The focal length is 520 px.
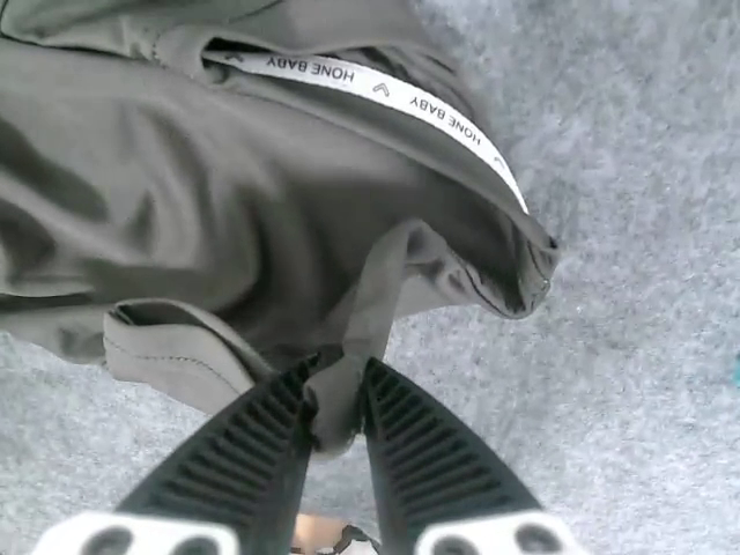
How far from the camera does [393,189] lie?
174 millimetres

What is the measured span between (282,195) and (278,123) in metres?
0.025

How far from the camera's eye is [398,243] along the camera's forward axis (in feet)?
0.521

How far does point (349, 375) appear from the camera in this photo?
12.3 centimetres

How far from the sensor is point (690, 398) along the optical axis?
0.229 meters

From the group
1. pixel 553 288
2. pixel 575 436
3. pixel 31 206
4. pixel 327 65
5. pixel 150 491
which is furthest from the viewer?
pixel 575 436

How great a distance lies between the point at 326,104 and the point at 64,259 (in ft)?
0.367

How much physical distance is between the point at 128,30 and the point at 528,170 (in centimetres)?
13.3

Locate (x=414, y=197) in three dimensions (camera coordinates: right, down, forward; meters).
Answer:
(0.011, -0.027, 0.176)

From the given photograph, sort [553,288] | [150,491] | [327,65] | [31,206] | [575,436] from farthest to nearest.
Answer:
[575,436] > [553,288] > [31,206] > [327,65] > [150,491]

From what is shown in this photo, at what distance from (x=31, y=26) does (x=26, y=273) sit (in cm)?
8.2

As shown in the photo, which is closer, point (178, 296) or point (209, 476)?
point (209, 476)

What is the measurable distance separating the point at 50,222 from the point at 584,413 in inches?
8.89

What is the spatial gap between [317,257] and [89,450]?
16.3 cm

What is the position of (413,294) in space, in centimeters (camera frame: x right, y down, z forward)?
(1.1, 0.6, 17.9)

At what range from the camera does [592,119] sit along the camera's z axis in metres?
0.175

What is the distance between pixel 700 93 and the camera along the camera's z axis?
0.170 metres

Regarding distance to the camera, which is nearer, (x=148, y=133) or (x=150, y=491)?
(x=150, y=491)

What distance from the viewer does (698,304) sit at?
0.680 feet

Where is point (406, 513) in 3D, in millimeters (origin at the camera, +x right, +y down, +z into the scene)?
(4, 38, 84)

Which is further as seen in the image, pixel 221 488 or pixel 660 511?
pixel 660 511

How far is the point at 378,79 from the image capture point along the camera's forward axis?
15.2cm

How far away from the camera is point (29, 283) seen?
18.6 cm
